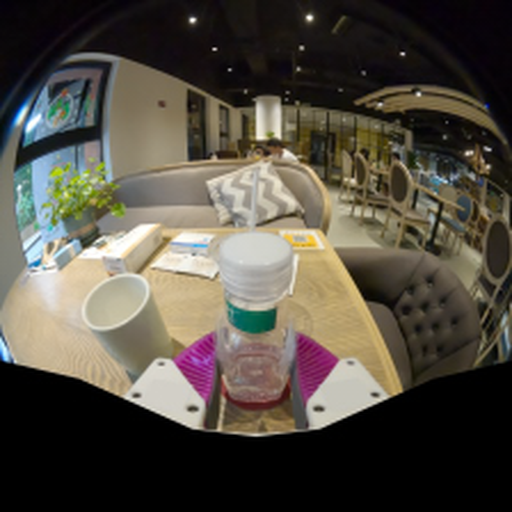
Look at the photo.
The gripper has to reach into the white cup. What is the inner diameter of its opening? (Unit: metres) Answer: 0.079
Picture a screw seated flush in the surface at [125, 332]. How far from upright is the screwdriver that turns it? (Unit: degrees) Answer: 90
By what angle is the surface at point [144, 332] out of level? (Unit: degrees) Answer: 88
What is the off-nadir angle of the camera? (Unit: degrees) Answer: 58
